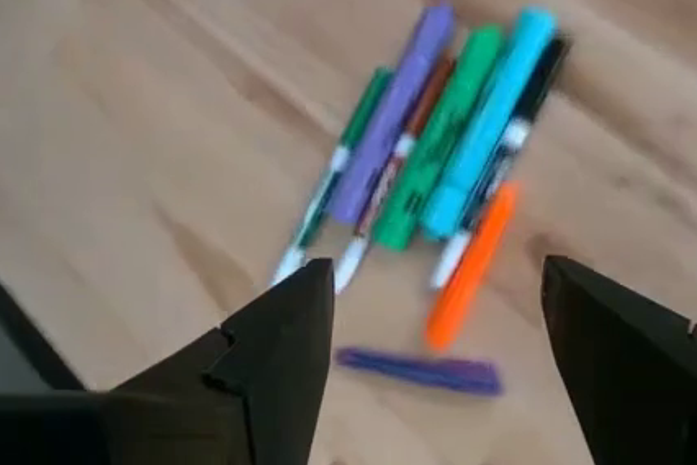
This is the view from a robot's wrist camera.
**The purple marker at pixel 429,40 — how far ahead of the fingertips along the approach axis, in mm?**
180mm

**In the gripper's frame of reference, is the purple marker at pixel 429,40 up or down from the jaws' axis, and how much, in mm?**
up by 31mm

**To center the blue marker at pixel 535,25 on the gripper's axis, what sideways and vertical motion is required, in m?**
right by 0.057m and up by 0.039m

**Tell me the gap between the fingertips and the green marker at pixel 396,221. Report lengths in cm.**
15.8cm

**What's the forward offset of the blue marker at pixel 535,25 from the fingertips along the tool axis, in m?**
0.166m

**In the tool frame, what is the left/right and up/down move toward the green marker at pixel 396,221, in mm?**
left by 9mm and down by 54mm

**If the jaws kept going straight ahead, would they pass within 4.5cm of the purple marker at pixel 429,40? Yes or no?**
yes

